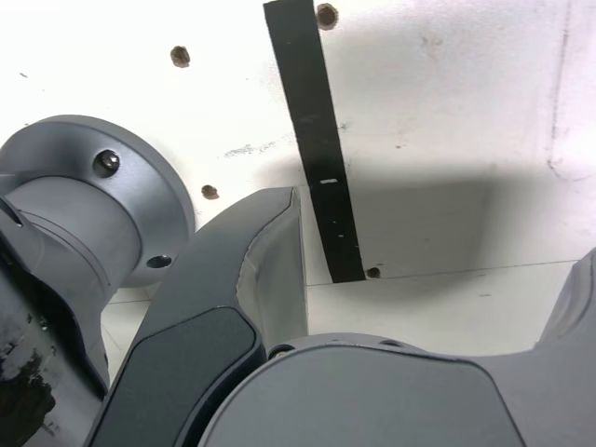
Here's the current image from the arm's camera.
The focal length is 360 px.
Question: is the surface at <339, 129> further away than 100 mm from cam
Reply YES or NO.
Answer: YES

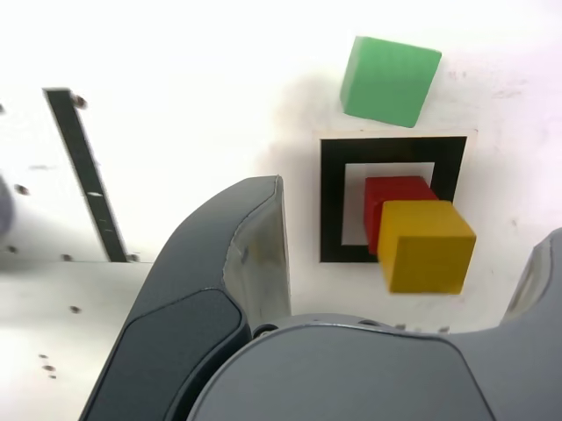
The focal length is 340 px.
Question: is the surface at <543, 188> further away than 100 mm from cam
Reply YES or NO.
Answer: YES

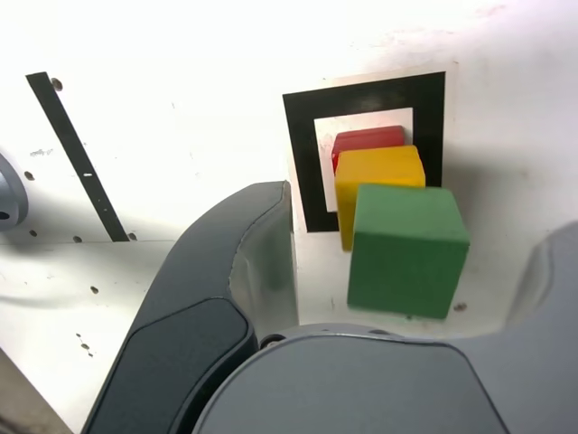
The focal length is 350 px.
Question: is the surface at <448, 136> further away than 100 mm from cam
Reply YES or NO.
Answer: YES

